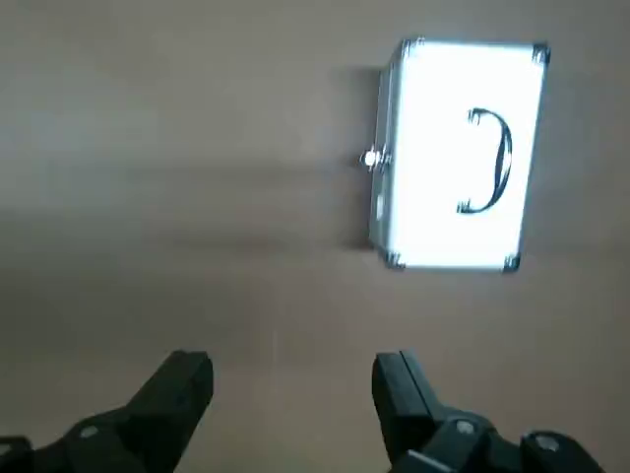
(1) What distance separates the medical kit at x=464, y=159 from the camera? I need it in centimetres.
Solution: 44.1 centimetres.
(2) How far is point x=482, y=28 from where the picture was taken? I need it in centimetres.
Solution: 52.2 centimetres.
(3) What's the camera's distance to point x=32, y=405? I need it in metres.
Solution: 0.663 metres.
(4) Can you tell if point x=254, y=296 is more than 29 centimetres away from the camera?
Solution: Yes.
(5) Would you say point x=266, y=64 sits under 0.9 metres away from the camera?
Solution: Yes.
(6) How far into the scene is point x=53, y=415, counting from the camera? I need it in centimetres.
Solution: 66.6 centimetres.
